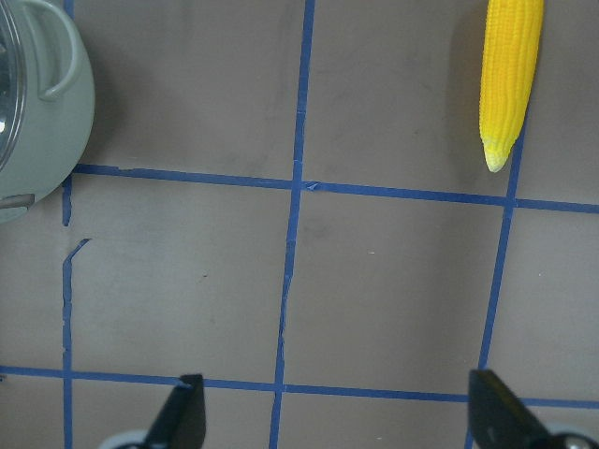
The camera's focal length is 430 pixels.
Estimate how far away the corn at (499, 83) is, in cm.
40.4
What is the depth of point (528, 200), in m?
0.482
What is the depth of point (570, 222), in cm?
48.8
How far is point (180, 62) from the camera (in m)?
0.445
